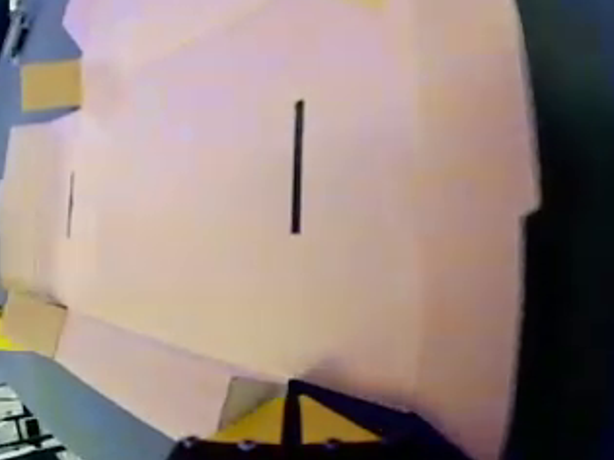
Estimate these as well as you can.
Give me the range from the camera to the surface at (564, 213).
[A] 208 mm
[B] 83 mm
[C] 132 mm
=> [B]
The surface at (176, 162) further away than the surface at (61, 104)?
[A] Yes
[B] No
=> [B]
Which sits closer to the camera, the surface at (330, 131) or the surface at (441, 209), in this frame?
[A] the surface at (330, 131)
[B] the surface at (441, 209)
=> [B]
Report the depth value at the surface at (377, 443).
[A] 69 mm
[B] 142 mm
=> [A]
What is the distance between the camera and the surface at (443, 398)?
[A] 96 mm
[B] 49 mm
=> [A]
Measure how far the surface at (176, 162) and the surface at (377, 443) are from each other.
[A] 37 mm
[B] 141 mm
[C] 72 mm
=> [B]
